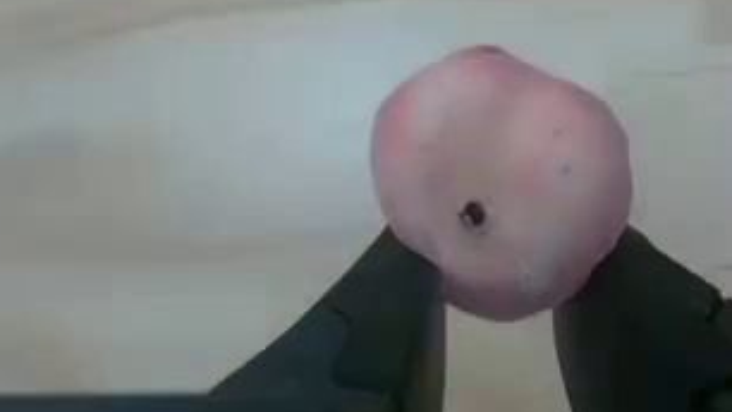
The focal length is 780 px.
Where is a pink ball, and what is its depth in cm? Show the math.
Location: (501, 154)
Endpoints: (423, 70), (585, 277)
Size in the image = √((585 − 423)² + (277 − 70)²) = 263 px
Real size ≈ 3.0 cm
Depth = focal length × real size / size in the image = 780 × 3.0 / 263 = 8.9 cm
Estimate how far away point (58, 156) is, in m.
0.209
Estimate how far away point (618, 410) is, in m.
0.073
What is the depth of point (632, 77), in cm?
18.8
